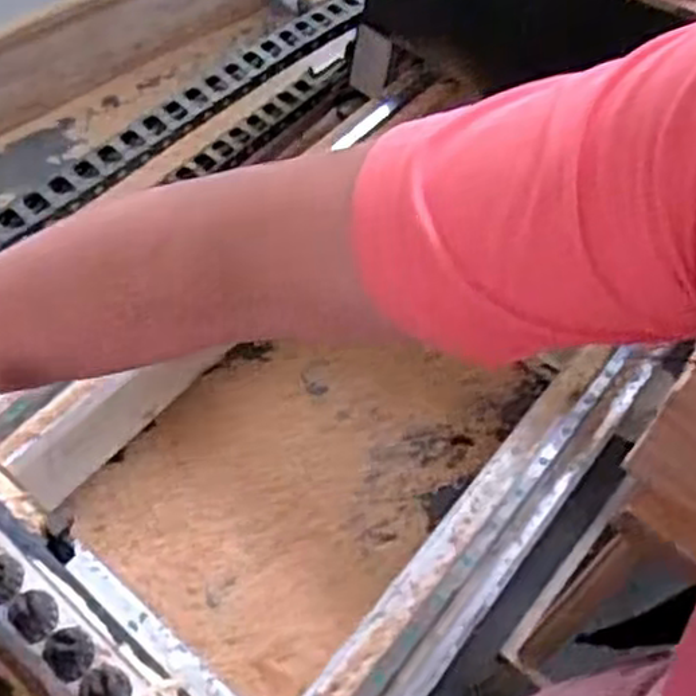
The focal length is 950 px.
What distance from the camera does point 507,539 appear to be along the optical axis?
48.75 inches

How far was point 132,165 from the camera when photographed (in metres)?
1.414

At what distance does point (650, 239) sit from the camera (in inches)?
10.98

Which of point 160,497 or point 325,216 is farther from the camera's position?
point 160,497

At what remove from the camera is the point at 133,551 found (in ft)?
4.661

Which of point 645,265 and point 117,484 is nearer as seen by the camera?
point 645,265

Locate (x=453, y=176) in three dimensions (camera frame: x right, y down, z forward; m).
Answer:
(0.036, -0.058, 0.319)

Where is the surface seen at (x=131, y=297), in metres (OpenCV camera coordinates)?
(-0.088, -0.021, 0.380)

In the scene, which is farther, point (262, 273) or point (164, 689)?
point (164, 689)

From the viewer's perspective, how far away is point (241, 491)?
150.0cm

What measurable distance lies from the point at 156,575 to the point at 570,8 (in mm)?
1089

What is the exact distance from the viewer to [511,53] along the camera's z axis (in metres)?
1.578

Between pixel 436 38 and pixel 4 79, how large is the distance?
0.815 meters

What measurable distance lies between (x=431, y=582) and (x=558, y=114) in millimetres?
952

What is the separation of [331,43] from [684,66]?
5.015 ft

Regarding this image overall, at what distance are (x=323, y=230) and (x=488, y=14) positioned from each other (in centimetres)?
125.3

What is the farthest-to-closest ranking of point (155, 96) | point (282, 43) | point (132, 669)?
point (155, 96)
point (282, 43)
point (132, 669)

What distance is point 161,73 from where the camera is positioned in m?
1.956

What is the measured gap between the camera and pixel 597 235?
288mm

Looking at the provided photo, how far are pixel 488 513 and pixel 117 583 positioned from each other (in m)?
0.533

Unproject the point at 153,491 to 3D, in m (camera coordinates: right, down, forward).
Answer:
(-0.298, 0.215, 1.471)

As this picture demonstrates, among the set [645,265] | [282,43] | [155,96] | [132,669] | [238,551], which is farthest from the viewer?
[155,96]

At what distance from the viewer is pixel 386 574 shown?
1456 mm
